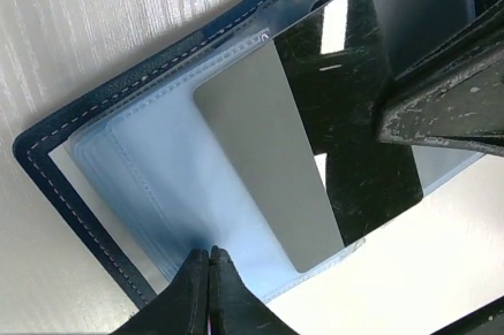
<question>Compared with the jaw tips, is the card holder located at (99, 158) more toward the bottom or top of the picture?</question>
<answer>top</answer>
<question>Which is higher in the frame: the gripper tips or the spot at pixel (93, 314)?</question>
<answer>the gripper tips</answer>
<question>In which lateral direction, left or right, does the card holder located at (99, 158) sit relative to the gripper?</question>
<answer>left</answer>
